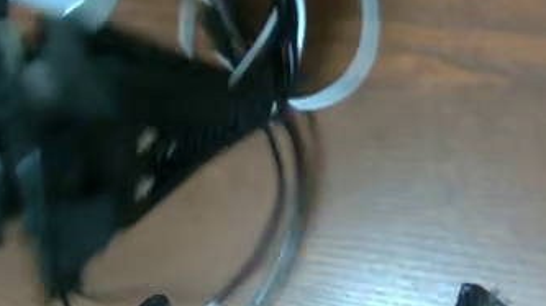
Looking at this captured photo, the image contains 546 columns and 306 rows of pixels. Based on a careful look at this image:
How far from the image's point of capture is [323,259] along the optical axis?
0.946 ft

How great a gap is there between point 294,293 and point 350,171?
0.253ft

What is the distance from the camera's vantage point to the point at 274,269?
303 millimetres

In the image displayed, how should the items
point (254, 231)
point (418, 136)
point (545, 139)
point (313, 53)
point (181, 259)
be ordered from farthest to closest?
point (181, 259)
point (254, 231)
point (313, 53)
point (418, 136)
point (545, 139)

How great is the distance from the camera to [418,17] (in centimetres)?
26.1

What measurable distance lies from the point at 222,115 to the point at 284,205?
0.10m

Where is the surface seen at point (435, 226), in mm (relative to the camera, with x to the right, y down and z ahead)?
(81, 36, 259)

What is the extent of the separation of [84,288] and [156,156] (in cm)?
22.3

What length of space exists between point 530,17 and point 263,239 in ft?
0.59

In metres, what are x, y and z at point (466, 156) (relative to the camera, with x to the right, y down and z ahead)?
(0.093, 0.002, 0.251)

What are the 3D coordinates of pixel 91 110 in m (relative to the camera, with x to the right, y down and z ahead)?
(-0.051, -0.012, 0.153)

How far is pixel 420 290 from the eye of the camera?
26.3 cm

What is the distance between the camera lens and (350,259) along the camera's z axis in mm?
281

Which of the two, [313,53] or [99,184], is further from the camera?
[313,53]

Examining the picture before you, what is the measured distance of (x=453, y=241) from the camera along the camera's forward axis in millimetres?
255

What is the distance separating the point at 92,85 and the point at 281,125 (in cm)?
15.2

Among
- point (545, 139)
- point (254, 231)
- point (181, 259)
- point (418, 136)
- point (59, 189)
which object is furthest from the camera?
point (181, 259)

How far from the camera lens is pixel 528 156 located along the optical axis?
0.780ft

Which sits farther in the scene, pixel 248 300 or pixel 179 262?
pixel 179 262

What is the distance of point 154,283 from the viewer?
0.35m

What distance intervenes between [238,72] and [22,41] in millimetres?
84

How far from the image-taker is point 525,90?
23.8cm

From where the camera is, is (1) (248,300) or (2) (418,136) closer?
(2) (418,136)
